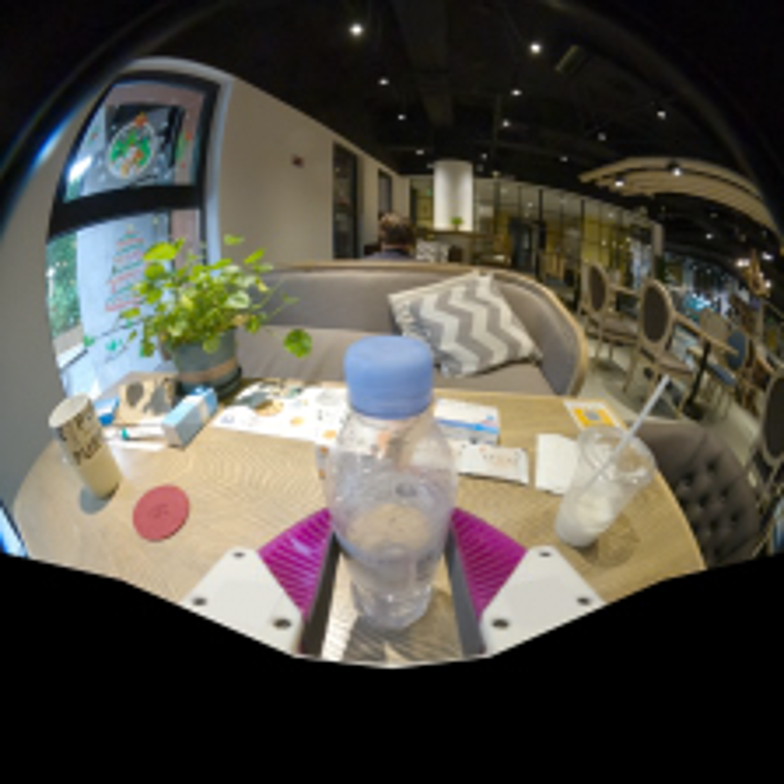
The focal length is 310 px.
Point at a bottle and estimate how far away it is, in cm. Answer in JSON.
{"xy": [390, 484], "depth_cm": 9.2}
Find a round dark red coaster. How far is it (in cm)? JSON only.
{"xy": [159, 512], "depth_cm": 25.4}
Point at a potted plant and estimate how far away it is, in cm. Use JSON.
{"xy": [197, 309], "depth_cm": 40.8}
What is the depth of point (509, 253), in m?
5.274
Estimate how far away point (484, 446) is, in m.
0.392
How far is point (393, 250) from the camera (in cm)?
148.5
